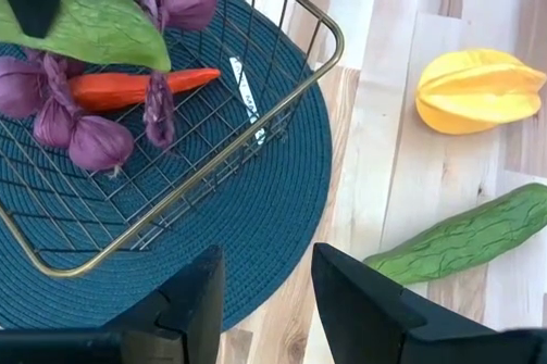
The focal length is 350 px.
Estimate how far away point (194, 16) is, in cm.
25.2
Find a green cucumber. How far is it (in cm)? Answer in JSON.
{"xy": [482, 233], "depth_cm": 26.7}
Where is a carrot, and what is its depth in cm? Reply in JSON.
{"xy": [104, 91], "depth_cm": 31.1}
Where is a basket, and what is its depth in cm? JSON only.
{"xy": [99, 234], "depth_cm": 31.5}
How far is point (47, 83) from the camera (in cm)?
29.0
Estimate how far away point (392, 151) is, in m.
0.323
